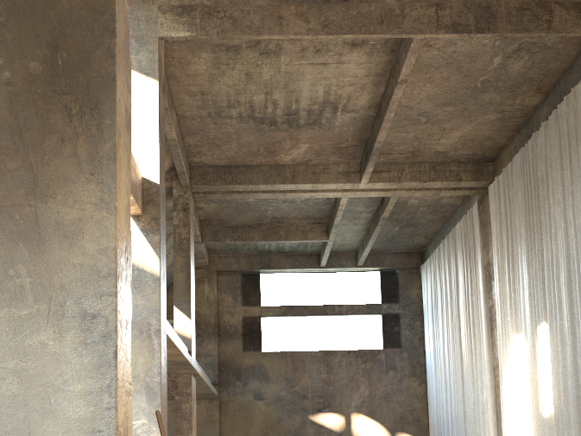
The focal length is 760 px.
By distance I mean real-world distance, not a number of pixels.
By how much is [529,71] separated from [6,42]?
12.7 meters

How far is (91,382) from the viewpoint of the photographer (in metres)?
5.12

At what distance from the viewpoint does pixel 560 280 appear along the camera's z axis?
15.7 m

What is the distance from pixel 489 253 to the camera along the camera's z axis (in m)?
21.1

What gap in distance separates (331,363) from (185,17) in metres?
17.7

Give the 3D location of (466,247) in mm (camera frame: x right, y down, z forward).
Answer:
(5219, 879, 22768)

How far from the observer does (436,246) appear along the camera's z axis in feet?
90.2

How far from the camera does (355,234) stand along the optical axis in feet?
89.5

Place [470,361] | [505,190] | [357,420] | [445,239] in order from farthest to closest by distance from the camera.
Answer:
1. [357,420]
2. [445,239]
3. [470,361]
4. [505,190]

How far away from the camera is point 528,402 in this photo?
56.3 feet

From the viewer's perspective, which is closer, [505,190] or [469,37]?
[469,37]

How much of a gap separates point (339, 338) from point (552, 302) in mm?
41356

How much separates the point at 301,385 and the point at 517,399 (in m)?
11.9

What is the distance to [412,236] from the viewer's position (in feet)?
91.2

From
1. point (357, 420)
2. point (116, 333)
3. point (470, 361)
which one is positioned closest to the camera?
point (116, 333)

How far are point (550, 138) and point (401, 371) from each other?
14.2 metres

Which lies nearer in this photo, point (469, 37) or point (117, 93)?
point (117, 93)

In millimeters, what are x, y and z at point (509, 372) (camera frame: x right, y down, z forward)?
(5466, 3802, 18561)

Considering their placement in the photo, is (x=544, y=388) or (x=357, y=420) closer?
(x=544, y=388)

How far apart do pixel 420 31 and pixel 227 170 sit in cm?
816

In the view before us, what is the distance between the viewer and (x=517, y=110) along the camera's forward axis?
18080 millimetres

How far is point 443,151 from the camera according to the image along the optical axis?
2027cm

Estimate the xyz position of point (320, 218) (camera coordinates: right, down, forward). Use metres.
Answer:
(0.99, 0.02, 25.32)
